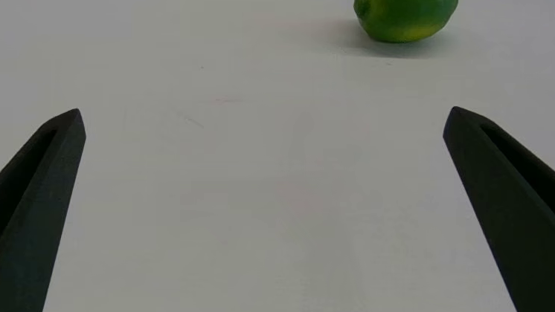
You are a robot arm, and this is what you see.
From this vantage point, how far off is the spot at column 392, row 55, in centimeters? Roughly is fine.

approximately 40cm

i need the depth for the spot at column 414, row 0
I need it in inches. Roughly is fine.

approximately 15in

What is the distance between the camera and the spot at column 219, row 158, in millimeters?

approximately 288mm

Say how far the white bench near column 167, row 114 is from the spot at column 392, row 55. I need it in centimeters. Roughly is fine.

approximately 20cm

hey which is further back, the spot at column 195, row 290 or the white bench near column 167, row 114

the white bench near column 167, row 114

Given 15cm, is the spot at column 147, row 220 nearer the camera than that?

no

